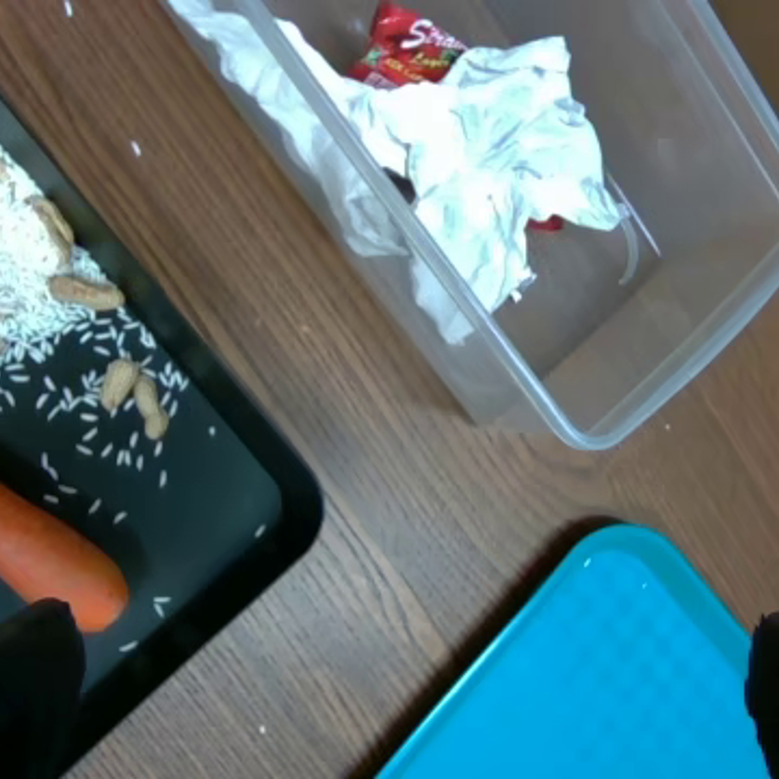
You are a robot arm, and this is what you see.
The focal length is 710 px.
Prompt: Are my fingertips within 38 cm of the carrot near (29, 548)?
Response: yes

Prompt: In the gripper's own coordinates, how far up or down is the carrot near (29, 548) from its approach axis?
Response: 9.6 cm down

